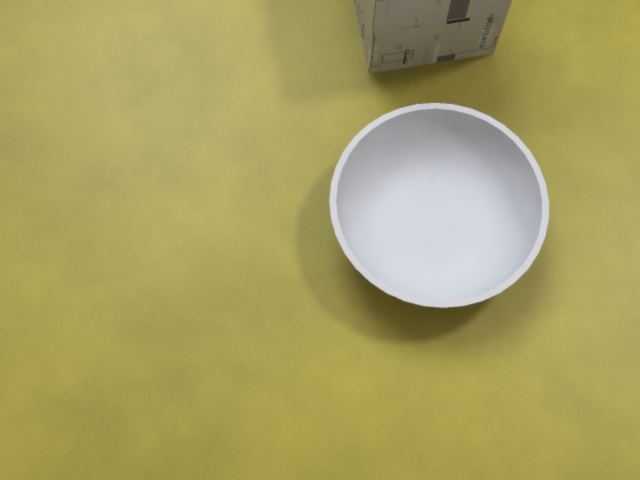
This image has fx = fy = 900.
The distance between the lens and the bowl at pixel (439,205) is 431 millimetres.
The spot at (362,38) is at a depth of 460 millimetres.
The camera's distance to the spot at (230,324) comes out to 416 millimetres.
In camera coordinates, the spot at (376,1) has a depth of 397 millimetres.
